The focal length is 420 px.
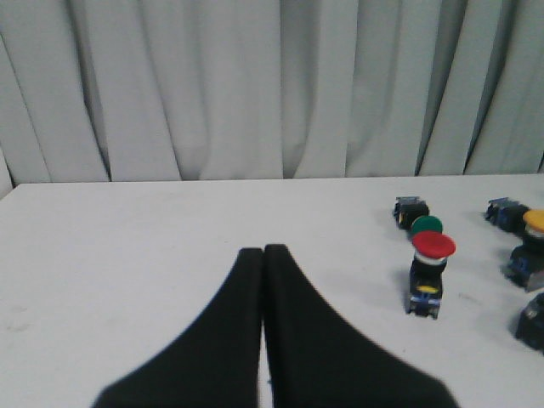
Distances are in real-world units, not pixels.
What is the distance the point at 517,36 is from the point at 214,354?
0.68 meters

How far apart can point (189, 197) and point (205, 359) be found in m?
0.59

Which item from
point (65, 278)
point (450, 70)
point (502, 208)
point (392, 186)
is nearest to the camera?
point (65, 278)

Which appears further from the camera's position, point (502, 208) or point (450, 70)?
point (450, 70)

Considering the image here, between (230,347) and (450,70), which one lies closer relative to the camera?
(230,347)

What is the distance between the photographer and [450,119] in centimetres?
64.7

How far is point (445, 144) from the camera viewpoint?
26.37 inches

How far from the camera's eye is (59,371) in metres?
0.36

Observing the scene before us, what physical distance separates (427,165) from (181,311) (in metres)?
0.47

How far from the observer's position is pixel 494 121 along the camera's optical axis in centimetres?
65.5

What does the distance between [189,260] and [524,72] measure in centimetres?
54.4

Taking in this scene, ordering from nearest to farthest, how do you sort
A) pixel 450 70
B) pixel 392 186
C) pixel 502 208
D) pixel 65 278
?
pixel 65 278 → pixel 502 208 → pixel 450 70 → pixel 392 186

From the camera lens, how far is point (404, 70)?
60.9 centimetres

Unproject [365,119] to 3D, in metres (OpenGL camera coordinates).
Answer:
(0.147, 0.106, -0.659)

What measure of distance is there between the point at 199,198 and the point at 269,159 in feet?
0.42

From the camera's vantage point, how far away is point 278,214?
0.60 metres

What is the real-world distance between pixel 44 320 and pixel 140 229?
0.565 ft

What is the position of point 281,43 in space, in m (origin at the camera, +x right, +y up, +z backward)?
(0.013, 0.204, -0.597)

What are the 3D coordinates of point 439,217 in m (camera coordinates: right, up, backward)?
(0.237, -0.043, -0.600)

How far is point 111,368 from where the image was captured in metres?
0.36

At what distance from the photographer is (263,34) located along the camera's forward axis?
22.68 inches

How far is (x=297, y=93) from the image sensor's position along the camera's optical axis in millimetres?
630

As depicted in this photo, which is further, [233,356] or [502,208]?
[502,208]
